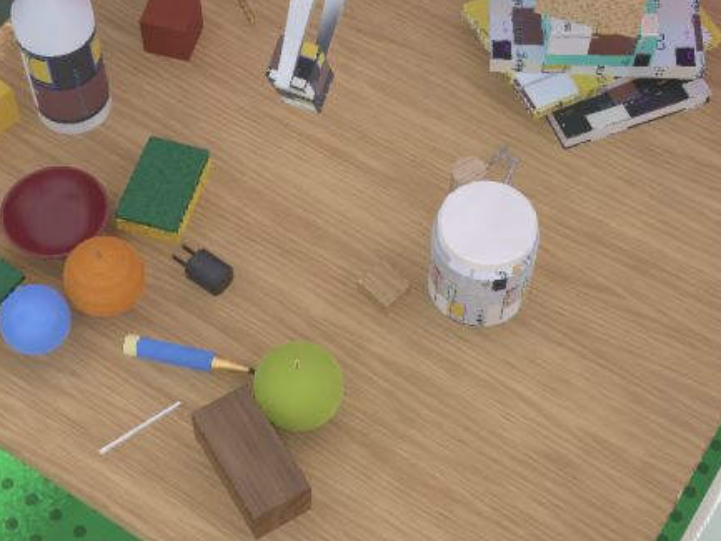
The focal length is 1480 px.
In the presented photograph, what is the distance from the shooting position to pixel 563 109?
51.99 inches

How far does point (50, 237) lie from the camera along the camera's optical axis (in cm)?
126.2

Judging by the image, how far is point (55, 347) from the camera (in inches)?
46.86

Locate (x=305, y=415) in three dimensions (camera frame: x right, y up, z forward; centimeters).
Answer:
(-4.2, -11.0, 113.5)

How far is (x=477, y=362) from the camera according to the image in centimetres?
121.2

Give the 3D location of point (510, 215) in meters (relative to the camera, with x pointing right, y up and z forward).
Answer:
(0.118, 0.043, 1.163)

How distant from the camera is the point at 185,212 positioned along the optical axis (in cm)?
125.8

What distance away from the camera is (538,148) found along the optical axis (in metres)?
1.320

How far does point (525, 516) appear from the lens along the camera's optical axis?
1145 mm

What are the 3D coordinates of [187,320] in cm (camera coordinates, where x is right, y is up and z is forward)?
(-14.3, -4.1, 122.8)

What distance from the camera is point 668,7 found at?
1.347 m

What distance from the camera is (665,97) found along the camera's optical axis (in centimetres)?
132.9
